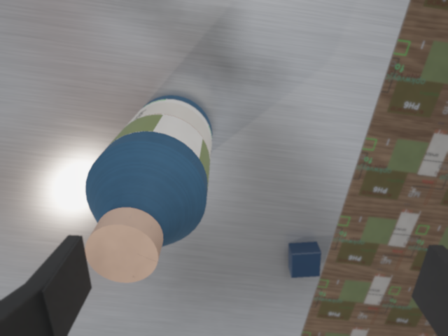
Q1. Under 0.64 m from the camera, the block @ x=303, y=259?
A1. yes

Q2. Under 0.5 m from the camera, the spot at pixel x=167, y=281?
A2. yes

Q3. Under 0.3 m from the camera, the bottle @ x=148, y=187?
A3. yes

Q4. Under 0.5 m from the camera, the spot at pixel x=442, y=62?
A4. no

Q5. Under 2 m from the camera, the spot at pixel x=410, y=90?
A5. yes

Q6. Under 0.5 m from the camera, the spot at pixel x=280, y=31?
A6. yes

